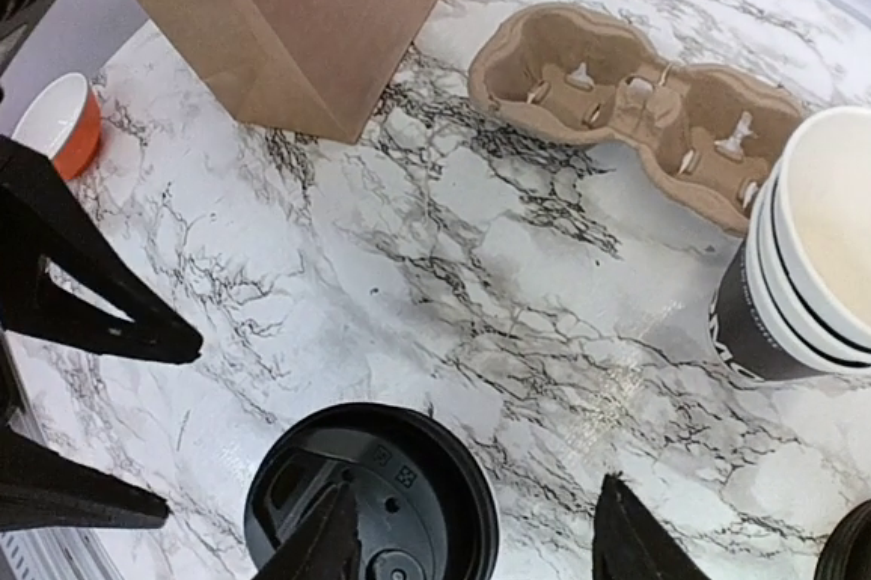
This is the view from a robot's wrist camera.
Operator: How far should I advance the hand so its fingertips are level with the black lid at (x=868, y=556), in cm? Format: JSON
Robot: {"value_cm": 2.6}
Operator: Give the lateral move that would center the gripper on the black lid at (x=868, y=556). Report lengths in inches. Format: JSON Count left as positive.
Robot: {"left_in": -7.8}
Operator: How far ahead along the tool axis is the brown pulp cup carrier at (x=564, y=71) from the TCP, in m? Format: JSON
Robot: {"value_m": 0.299}
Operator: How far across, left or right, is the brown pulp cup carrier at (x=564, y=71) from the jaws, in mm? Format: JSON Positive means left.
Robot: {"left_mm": -66}
